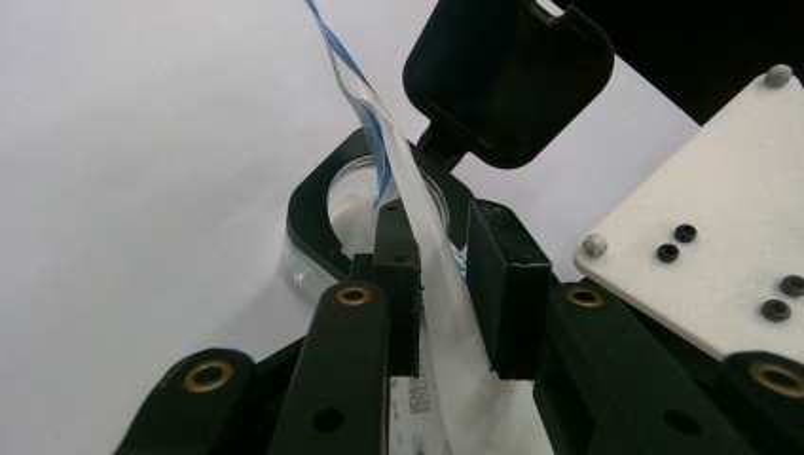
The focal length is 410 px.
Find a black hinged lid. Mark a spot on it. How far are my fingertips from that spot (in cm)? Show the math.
Where the fingertips would meet: at (438, 234), depth ≈ 11.2 cm
Black hinged lid: at (509, 65), depth ≈ 16.8 cm
Forward = object depth − fingertip depth = 16.8 − 11.2 = 5.6 cm
Right of the fingertips ≈ 3.4 cm
Down from the fingertips ≈ -6.9 cm
Straight-line distance = √(forward² + right² + down²) = √(5.6² + 3.4² + (-6.9)²) = 9.5 cm
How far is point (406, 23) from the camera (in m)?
0.35
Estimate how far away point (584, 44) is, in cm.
15.2
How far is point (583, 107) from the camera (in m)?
0.17
